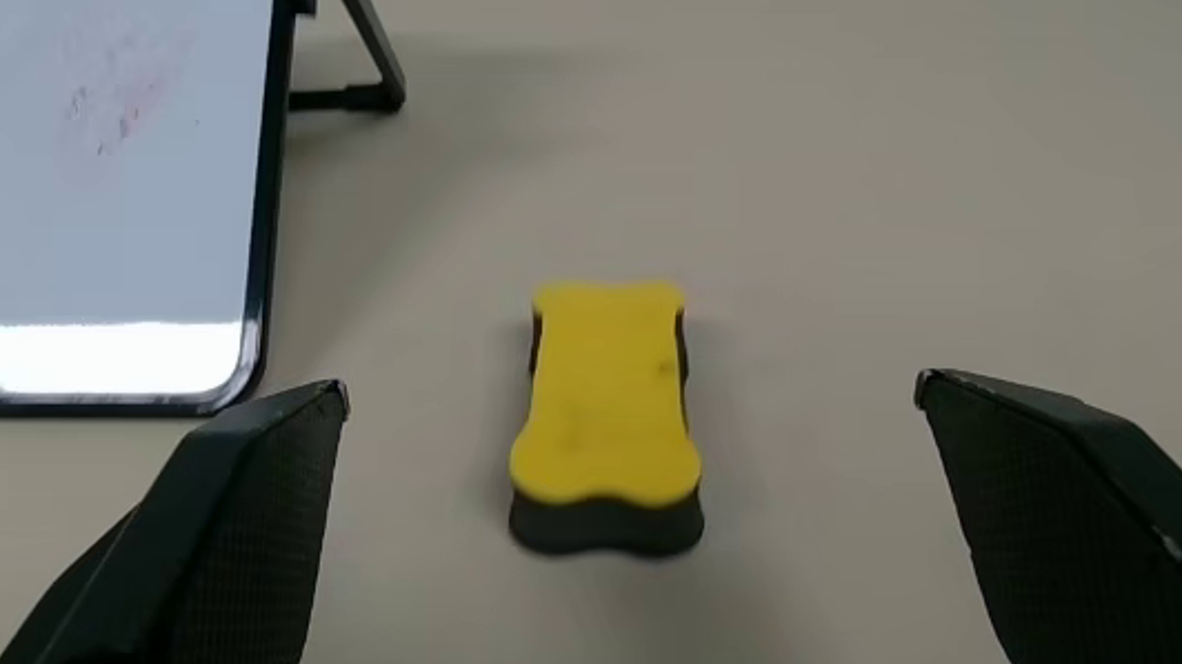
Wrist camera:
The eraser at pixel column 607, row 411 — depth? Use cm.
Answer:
The eraser at pixel column 607, row 411 sits about 20.0 centimetres away.
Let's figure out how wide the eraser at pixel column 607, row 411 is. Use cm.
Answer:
3.7 centimetres wide.
